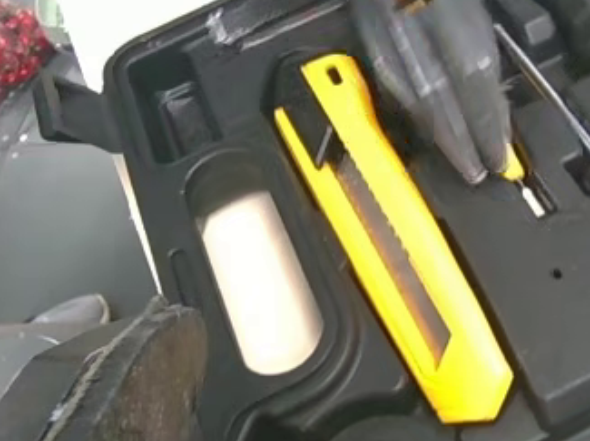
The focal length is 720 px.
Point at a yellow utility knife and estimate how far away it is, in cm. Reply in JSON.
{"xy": [354, 173], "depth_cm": 22.4}
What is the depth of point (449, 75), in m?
0.20
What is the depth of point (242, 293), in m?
0.23
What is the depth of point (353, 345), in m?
0.20
